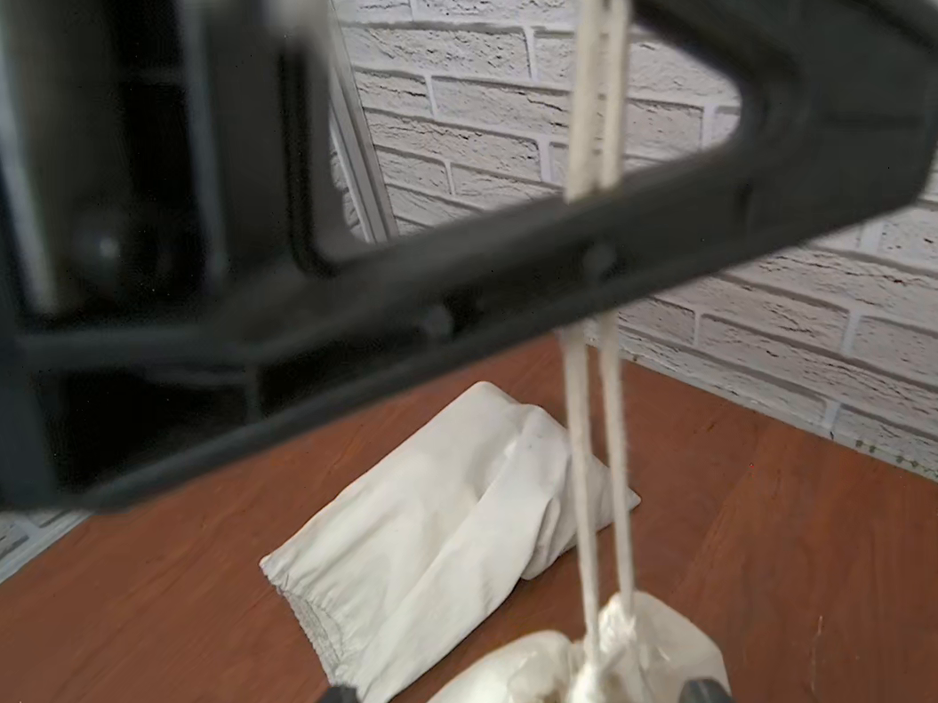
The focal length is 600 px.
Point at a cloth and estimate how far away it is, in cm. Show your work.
Pixel: (409, 559)
Edge pixels: (372, 468), (494, 610)
Size in the image = sqrt((494 - 372)^2 + (610 - 468)^2) = 187 px
Physical size: about 14.5 cm
Depth = focal length * physical size / size in the image = 600 * 14.5 / 187 = 46.5 cm
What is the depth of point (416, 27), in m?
0.63
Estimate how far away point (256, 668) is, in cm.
46.9
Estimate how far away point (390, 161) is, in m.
0.77
